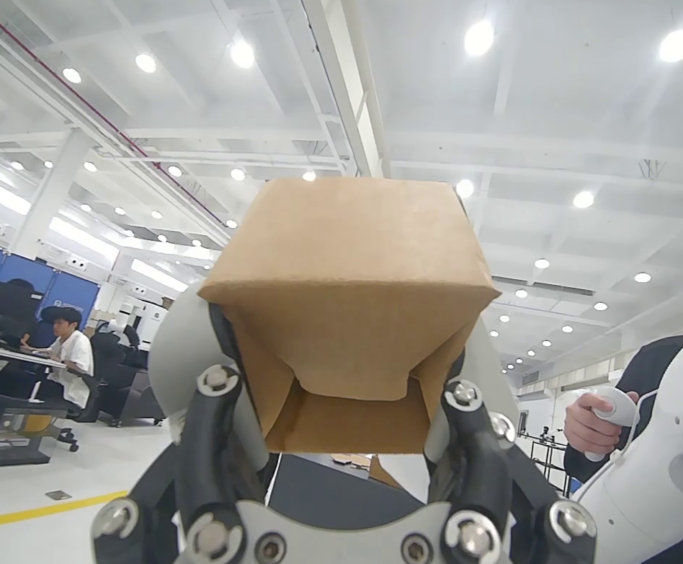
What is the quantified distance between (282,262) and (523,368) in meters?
8.446

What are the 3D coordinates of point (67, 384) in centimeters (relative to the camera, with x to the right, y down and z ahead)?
(-218.3, 80.2, 262.7)

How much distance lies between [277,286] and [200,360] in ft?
0.091

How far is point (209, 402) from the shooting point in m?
0.080

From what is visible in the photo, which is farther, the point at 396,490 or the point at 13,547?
the point at 13,547

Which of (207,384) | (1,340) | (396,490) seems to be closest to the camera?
(207,384)

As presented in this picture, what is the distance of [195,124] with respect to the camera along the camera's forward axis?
4.523 meters

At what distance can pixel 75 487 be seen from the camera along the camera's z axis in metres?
2.096

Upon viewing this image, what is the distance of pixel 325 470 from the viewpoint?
3.374 feet

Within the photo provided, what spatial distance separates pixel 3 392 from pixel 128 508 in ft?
11.186

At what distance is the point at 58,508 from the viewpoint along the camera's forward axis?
1.795 m

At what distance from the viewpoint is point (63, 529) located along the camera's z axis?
5.306 feet

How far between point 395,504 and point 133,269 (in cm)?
674.6

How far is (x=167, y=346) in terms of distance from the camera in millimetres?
89

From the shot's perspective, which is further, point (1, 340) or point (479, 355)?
point (1, 340)

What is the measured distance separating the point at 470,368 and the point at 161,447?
4.086 m

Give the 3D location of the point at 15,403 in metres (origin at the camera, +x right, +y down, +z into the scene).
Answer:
(-2.223, 0.815, 2.194)

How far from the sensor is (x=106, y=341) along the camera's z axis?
3.496m

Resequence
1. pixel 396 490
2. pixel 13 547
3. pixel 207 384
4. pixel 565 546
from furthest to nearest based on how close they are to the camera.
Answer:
1. pixel 13 547
2. pixel 396 490
3. pixel 207 384
4. pixel 565 546

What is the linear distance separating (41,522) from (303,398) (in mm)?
2463

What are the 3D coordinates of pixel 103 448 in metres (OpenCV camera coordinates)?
(-2.143, 1.481, 2.926)

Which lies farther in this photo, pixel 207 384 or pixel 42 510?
pixel 42 510

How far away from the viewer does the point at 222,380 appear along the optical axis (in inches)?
3.30
